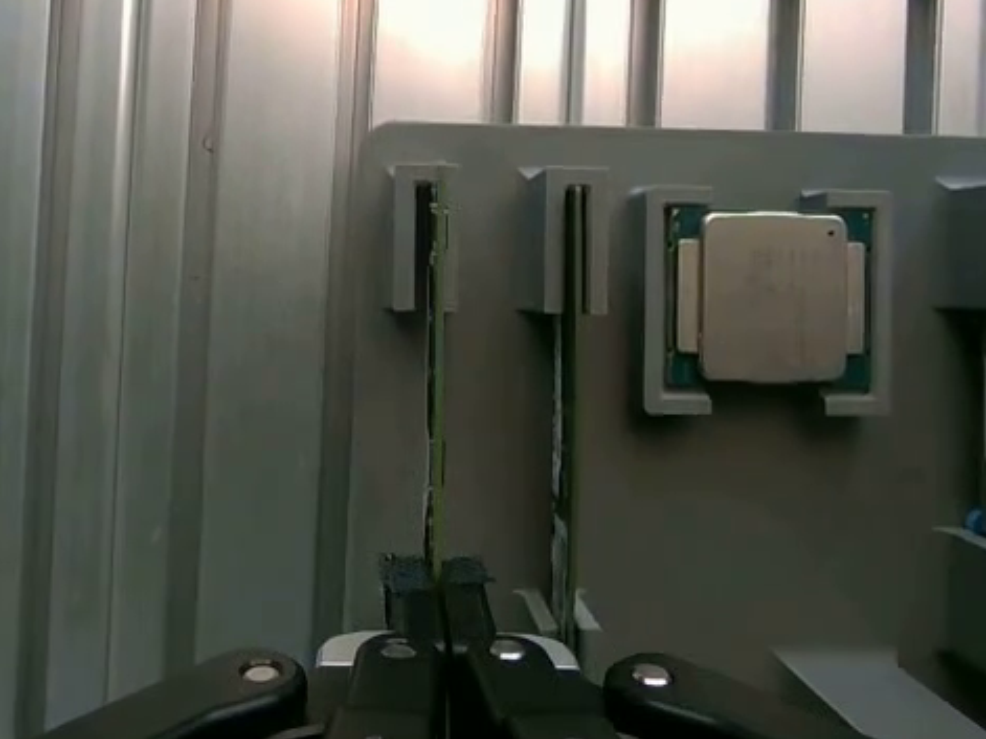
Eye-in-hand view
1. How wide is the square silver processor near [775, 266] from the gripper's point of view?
To fit around the square silver processor near [775, 266], the fingers should spread 3.9 centimetres.
